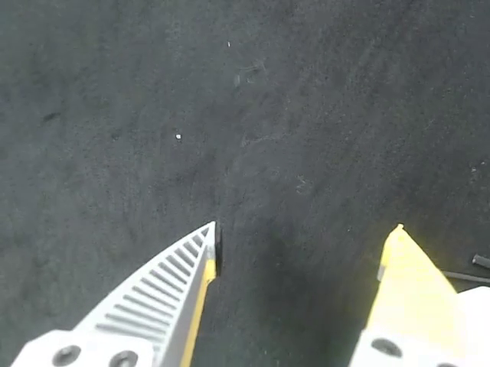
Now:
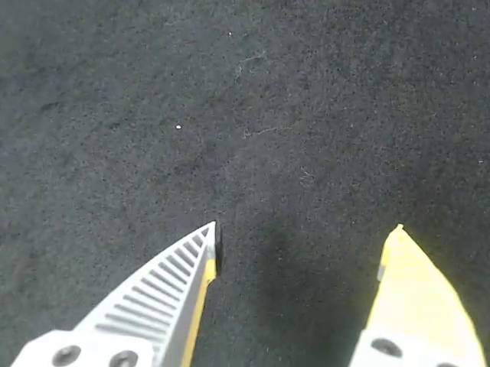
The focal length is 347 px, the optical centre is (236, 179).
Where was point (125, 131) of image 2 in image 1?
[127, 140]
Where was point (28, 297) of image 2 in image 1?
[33, 301]
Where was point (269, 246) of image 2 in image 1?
[268, 252]
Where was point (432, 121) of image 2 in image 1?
[429, 129]
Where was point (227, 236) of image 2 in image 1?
[227, 241]
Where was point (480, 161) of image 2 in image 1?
[473, 170]
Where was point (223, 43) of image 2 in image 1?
[223, 51]
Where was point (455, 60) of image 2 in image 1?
[453, 67]
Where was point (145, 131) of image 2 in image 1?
[147, 138]
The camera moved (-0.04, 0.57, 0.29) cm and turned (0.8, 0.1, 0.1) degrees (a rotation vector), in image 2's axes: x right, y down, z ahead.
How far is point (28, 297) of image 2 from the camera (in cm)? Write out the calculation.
In image 1: (33, 301)
Lens distortion: small
Corrected for the turn = (33, 301) rotated by (-0.8, -0.1, -0.1) degrees = (31, 307)
Parallax in y = 307 - 297 = 10 px
Pixels from centre = 307 - 179 = 128 px
Depth = (focal length × move down - pixels from centre × move ahead) / parallax = (347 × 0.57 - 128 × 0.29) / 10 = (197.79 - 37.12) / 10 = 160.67 / 10 = 16.1 cm
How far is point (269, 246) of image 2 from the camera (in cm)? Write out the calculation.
In image 1: (268, 252)
Lens distortion: small
Corrected for the turn = (268, 252) rotated by (-0.8, -0.1, -0.1) degrees = (268, 257)
Parallax in y = 257 - 246 = 11 px
Pixels from centre = 257 - 179 = 78 px
Depth = (focal length × move down - pixels from centre × move ahead) / parallax = (347 × 0.57 - 78 × 0.29) / 11 = (197.79 - 22.62) / 11 = 175.17 / 11 = 15.9 cm
